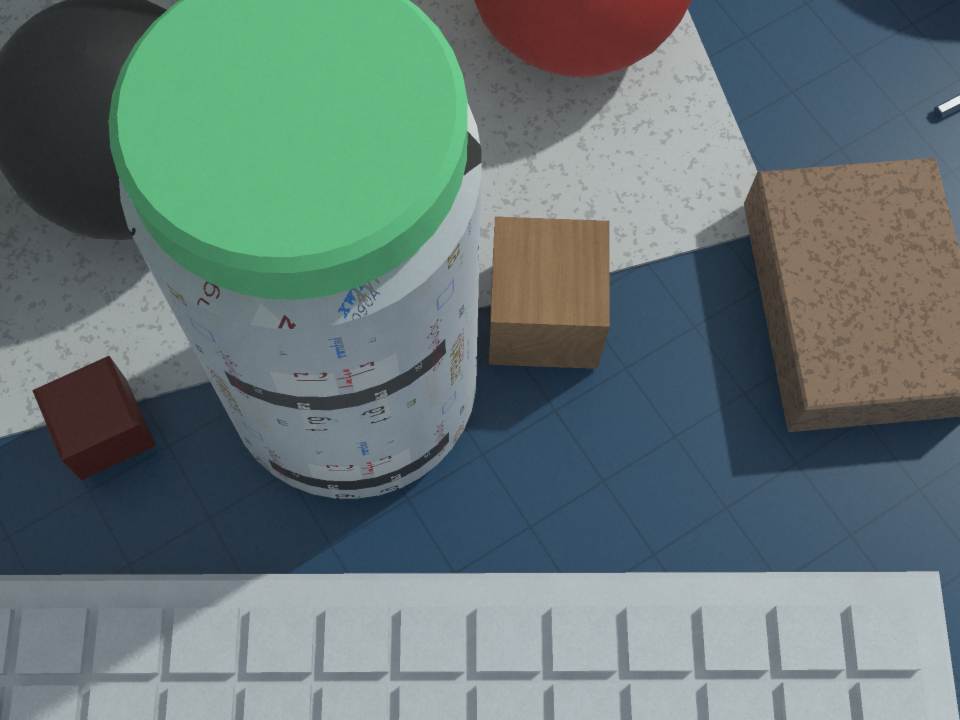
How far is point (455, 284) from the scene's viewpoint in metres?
0.251

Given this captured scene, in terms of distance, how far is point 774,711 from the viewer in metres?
0.314

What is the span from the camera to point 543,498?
0.348m

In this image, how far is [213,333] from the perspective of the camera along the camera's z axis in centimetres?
24.3

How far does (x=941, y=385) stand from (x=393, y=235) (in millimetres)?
186

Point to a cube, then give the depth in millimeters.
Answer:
(93, 418), 330 millimeters

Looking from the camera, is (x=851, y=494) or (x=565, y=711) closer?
(x=565, y=711)

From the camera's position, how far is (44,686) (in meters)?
0.311

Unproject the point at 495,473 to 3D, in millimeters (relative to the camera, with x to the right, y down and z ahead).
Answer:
(4, 31, 350)

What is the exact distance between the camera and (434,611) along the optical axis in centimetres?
31.9

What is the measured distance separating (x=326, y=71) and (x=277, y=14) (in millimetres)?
15

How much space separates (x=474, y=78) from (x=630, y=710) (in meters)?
0.197

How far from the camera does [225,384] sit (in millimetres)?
277

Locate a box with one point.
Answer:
[859, 292]

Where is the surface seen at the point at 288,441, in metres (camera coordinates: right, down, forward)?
(-0.045, 0.019, 0.297)

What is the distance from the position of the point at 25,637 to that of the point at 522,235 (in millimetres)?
163

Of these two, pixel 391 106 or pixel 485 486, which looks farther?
pixel 485 486

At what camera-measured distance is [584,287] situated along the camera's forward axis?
33.5 cm
